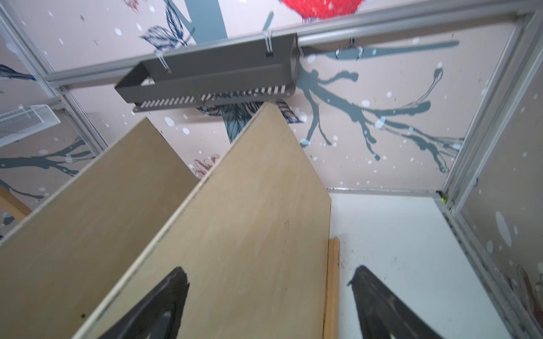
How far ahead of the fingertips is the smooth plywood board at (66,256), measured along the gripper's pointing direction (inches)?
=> Estimated 3.1in.
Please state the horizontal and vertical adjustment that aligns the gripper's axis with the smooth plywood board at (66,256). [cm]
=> Aligning the claw with the smooth plywood board at (66,256) in the gripper frame takes 21.8cm to the left and 8.2cm down.
